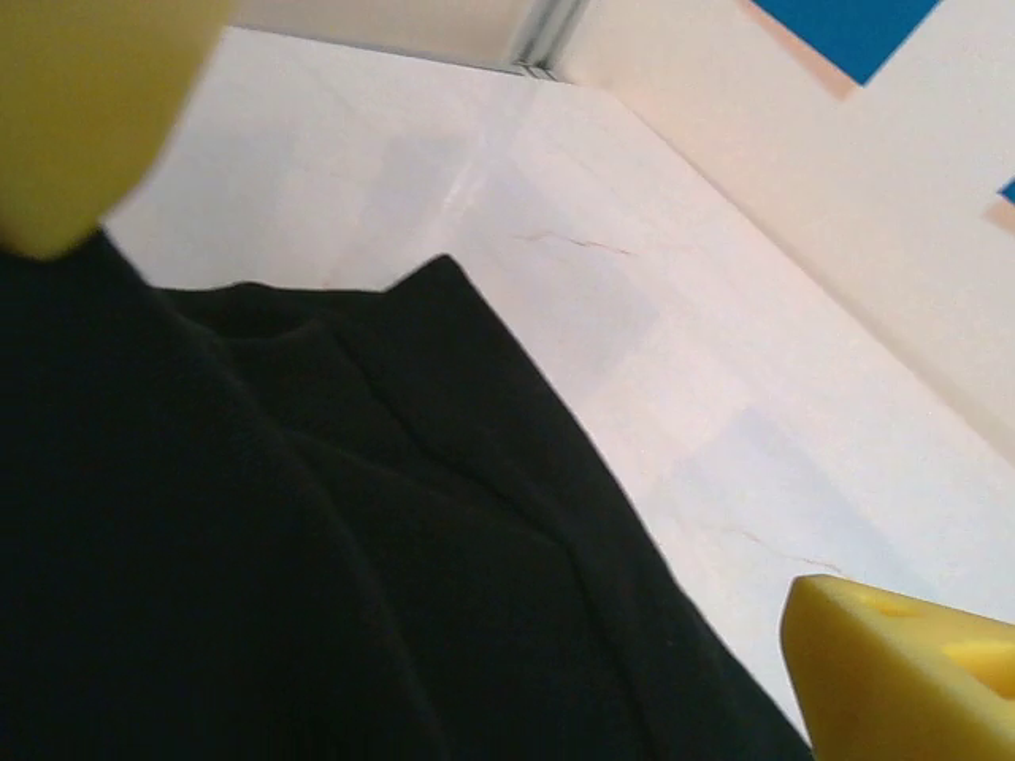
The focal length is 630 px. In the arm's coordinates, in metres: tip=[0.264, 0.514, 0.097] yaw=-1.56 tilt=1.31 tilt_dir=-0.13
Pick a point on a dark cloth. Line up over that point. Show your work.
Dark cloth: at (449, 617)
Where the gripper would land: (350, 747)
Error right in the image ≈ 0.011 m
Error up in the image ≈ 0.023 m
Image right, in the arm's axes = (cos(yaw), sin(yaw)) = (cos(-1.56), sin(-1.56)) = (0.011, -1.000)
Image up, in the arm's axes = (-sin(yaw), cos(yaw)) = (1.000, 0.011)
Move = error right × image right + error up × image up = 0.011 × (0.011, -1.000) + 0.023 × (1.000, 0.011) = (0.023, -0.011) m
Goal = tip + move = (0.264, 0.514) + (0.023, -0.011) = (0.287, 0.503) m
Distance to move = √(0.023² + (-0.011)²) = 0.025 m
Lined up already (within 0.02 m)? 0.025 ≥ 0.02, so no
